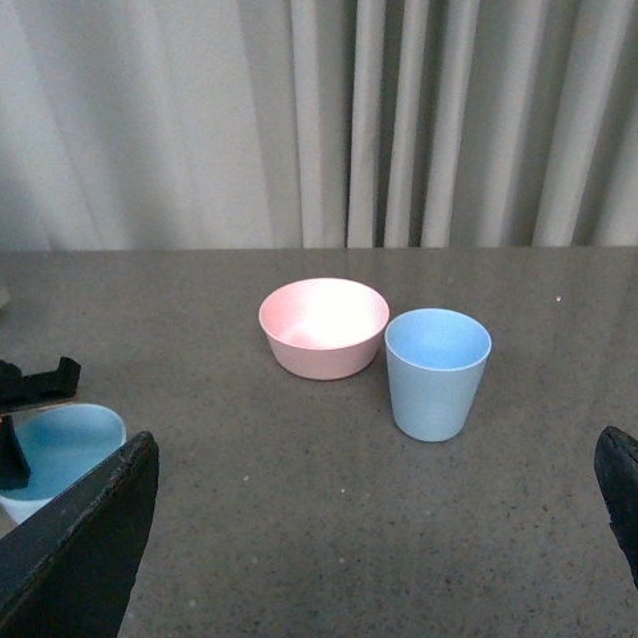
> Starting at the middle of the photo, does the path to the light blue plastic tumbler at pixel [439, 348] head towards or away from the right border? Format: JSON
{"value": "towards"}
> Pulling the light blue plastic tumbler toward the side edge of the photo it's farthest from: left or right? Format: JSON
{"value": "left"}
